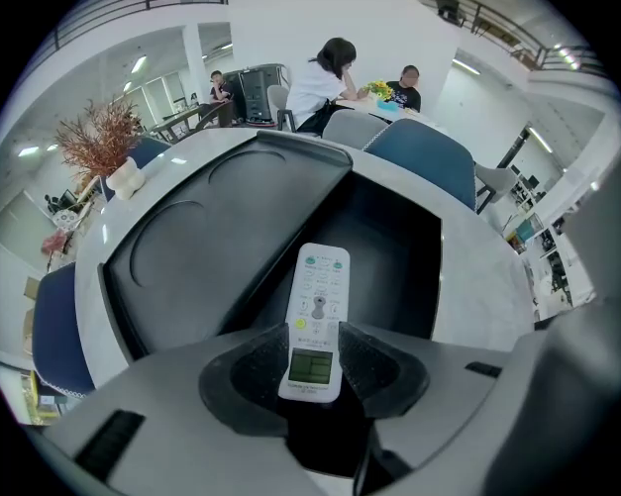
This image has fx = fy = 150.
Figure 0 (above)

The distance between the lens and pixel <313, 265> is 13.1 centimeters.
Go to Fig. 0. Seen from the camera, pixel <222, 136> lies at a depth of 35.9 centimeters.
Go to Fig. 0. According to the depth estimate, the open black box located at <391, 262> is 16.0 centimeters from the camera.
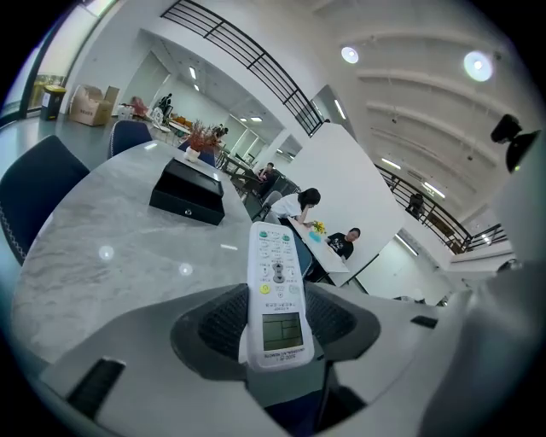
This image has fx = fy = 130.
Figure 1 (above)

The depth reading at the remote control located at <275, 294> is 9.5 centimeters.
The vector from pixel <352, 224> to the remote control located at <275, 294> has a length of 280.0 centimeters.
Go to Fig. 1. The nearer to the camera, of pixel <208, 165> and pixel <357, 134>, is pixel <208, 165>.
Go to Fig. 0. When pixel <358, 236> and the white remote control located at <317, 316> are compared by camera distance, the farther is pixel <358, 236>.
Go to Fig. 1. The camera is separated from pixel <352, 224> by 240.0 centimeters.
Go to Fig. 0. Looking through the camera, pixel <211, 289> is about 7.9 centimeters away.
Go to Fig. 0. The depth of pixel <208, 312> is 7.3 centimeters.
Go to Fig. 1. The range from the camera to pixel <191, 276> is 24.4 centimeters.
